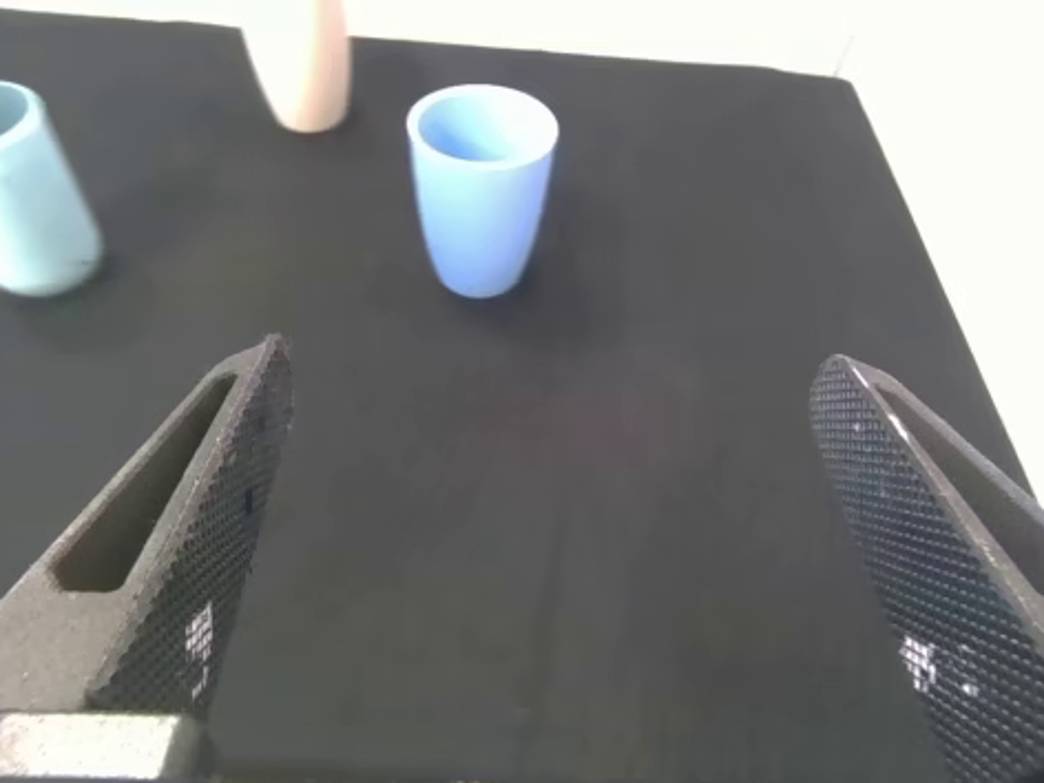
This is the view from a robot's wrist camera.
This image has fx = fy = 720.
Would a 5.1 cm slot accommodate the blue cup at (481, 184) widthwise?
no

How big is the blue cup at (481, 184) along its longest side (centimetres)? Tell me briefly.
Best guess, 11.9 cm.

